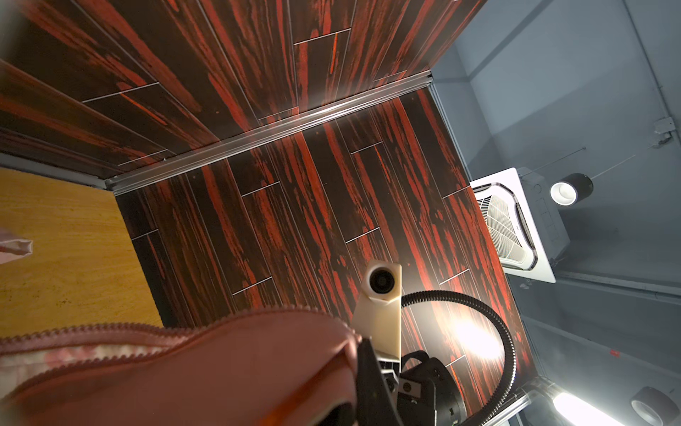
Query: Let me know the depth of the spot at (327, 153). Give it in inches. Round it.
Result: ~28 inches.
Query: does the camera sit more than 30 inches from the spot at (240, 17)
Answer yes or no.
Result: No.
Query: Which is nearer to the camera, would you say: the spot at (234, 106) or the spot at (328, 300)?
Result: The spot at (234, 106).
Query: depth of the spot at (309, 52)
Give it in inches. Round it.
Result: ~18 inches.
